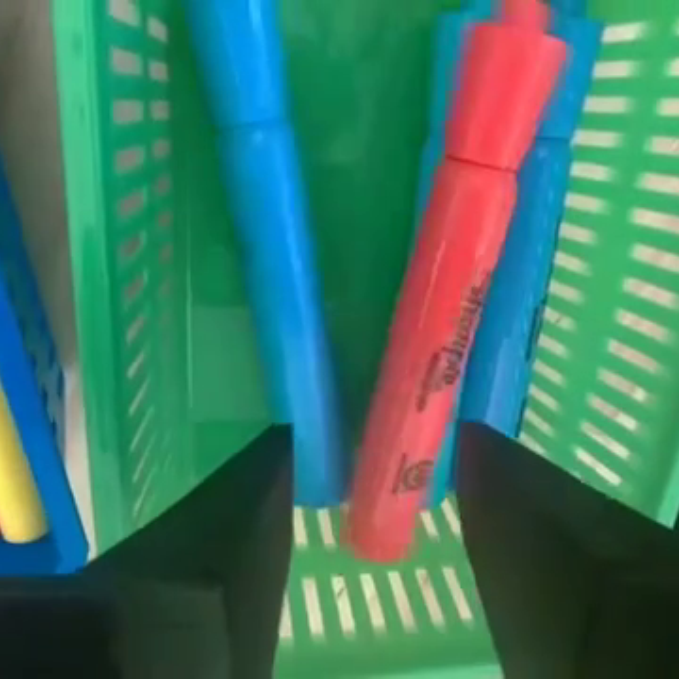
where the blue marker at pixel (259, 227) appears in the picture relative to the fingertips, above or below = above
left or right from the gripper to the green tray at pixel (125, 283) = left
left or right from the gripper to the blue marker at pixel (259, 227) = left
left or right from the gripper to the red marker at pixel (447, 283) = right
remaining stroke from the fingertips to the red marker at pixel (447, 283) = 0.8 in
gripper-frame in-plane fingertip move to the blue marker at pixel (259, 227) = left 0.9 in and up 1.4 in
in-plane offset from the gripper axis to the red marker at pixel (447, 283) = right 0.5 in and up 1.0 in
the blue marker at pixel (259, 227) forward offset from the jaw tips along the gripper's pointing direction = 1.0 in
